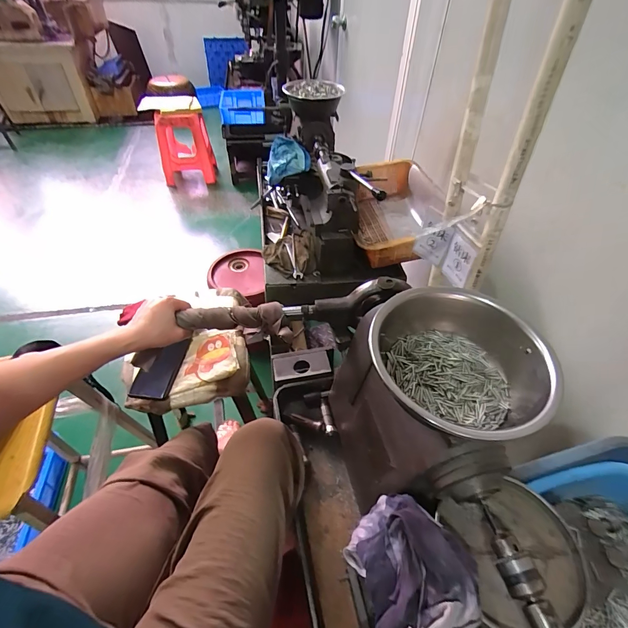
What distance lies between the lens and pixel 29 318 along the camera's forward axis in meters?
1.72

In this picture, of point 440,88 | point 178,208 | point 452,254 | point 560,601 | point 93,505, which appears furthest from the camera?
point 178,208

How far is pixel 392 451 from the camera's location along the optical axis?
1.448ft

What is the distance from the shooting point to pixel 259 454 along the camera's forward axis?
47.4 cm

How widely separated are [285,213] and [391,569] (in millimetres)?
1036

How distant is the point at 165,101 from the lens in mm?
2352

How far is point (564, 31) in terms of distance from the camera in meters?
0.35

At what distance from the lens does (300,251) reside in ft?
3.09

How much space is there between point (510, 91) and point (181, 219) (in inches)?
91.89

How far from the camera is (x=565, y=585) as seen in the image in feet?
1.18

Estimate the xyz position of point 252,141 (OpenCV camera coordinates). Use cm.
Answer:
(-45.3, -128.1, 259.4)

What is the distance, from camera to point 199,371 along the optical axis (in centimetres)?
72.7

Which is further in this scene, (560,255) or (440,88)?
(440,88)

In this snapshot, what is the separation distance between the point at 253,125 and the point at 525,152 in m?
2.57

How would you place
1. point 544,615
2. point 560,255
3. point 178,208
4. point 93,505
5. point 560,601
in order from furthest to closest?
point 178,208
point 560,255
point 93,505
point 560,601
point 544,615

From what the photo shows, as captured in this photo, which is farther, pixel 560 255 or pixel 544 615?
pixel 560 255

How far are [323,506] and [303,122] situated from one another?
100.9 cm

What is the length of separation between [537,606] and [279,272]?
767 millimetres

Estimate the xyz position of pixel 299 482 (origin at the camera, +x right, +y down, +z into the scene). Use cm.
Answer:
(-2.2, 25.5, 52.9)

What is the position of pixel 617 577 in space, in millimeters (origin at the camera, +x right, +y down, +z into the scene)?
(324, 282, 374)

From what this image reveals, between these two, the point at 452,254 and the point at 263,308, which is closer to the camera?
the point at 263,308

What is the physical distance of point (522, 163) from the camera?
0.45 meters

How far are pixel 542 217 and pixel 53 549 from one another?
39.29 inches
